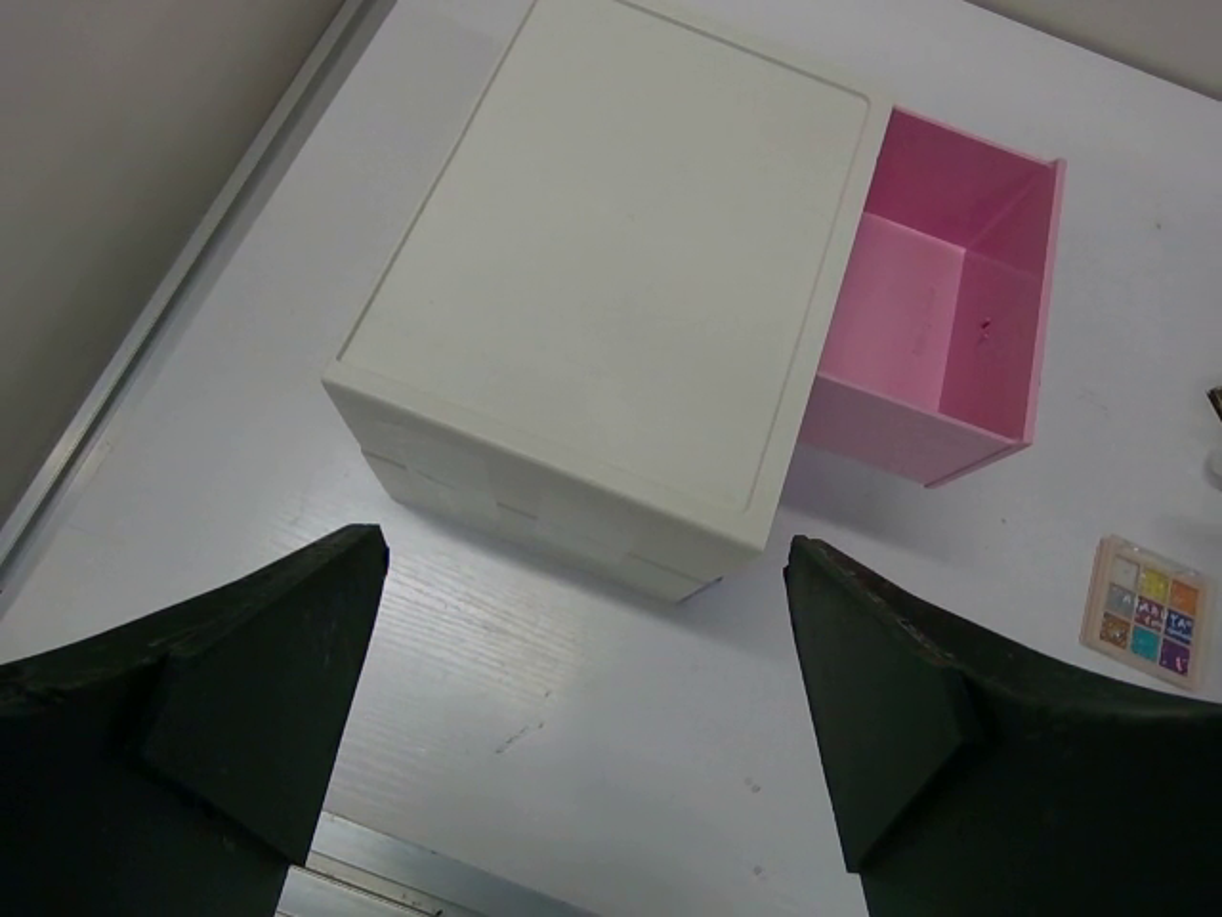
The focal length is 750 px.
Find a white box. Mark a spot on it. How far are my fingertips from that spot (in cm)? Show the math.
Where the fingertips would meet: at (580, 549), depth ≈ 14.9 cm
White box: at (575, 367), depth ≈ 27.6 cm
Ahead = object depth - fingertip depth = 27.6 - 14.9 = 12.7 cm
Right of the fingertips ≈ -0.7 cm
Down from the fingertips ≈ -5.2 cm
Straight-line distance = √(ahead² + right² + down²) = √(12.7² + (-0.7)² + (-5.2)²) = 13.7 cm
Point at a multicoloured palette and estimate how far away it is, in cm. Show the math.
Location: (1148, 606)
Edges: (1092, 588), (1205, 635)
Span in pixels = √((1205 - 1092)² + (635 - 588)²) = 122 px
Real span ≈ 7.4 cm
Distance = focal length × real span / span in pixels = 750 × 7.4 / 122 = 45.5 cm
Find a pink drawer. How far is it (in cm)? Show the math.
Location: (927, 383)
Edges: (904, 474), (998, 147)
Span in pixels = √((998 - 904)² + (474 - 147)²) = 340 px
Real span ≈ 16.0 cm
Distance = focal length × real span / span in pixels = 750 × 16.0 / 340 = 35.3 cm
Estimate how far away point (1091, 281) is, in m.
0.52
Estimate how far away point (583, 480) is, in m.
0.27
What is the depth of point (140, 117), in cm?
42.9
